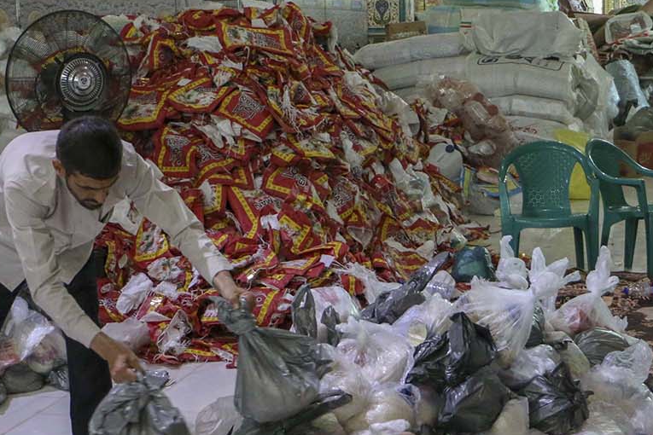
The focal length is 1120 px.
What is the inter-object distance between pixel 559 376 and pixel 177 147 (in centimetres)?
306

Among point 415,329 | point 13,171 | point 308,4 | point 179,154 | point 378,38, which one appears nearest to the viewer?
point 13,171

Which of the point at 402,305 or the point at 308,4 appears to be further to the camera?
the point at 308,4

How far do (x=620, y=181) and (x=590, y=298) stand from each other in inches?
83.2

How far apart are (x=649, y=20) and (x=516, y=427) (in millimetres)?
11874

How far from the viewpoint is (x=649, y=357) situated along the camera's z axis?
384cm

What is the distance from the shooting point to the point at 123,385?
2.97 meters

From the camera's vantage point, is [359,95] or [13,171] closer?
[13,171]

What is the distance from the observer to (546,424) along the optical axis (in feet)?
10.9

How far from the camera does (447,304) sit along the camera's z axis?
3.69 meters

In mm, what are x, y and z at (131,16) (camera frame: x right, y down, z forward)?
(-1214, -1257, 7209)

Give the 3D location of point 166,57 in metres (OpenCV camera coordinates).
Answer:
(-0.91, -0.91, 6.53)

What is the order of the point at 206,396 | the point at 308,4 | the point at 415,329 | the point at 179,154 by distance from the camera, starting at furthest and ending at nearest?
the point at 308,4 → the point at 179,154 → the point at 206,396 → the point at 415,329

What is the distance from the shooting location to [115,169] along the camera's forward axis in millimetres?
2830

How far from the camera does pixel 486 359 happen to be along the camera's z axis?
329 centimetres

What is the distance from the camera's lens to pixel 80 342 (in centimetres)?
300

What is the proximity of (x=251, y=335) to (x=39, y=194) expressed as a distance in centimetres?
66

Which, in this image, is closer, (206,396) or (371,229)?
(206,396)

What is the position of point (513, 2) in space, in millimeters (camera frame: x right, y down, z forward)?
(1926, -2217, 11536)

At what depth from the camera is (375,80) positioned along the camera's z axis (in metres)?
8.76

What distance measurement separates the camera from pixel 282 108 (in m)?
6.29

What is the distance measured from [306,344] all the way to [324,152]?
10.9ft

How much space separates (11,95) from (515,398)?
2826 millimetres
